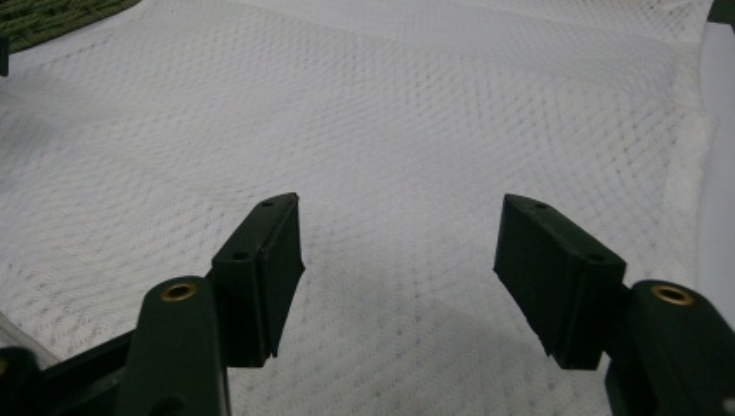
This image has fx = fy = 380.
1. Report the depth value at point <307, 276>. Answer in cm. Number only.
13.9
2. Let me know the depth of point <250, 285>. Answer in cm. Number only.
7.0
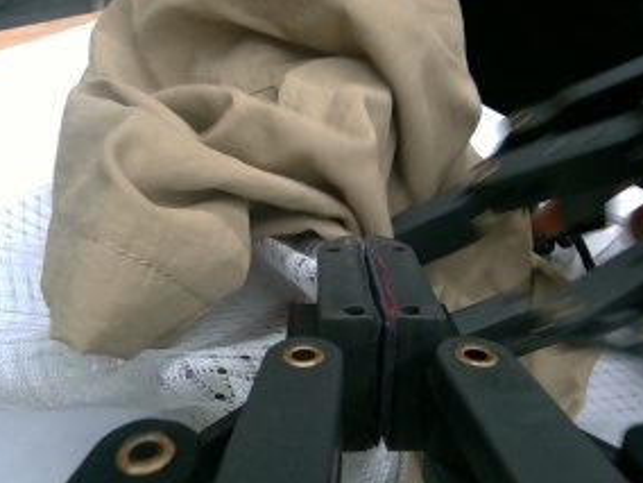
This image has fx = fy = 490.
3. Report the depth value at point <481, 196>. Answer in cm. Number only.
16.4
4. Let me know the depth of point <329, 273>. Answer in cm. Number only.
9.2
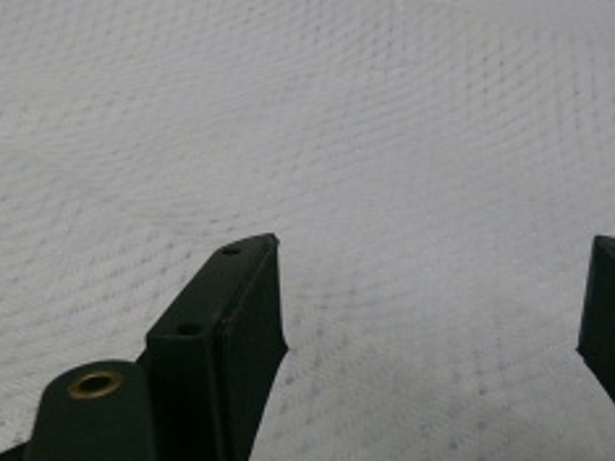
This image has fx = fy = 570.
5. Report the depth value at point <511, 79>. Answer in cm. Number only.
20.8
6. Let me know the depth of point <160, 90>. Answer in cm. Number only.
22.6
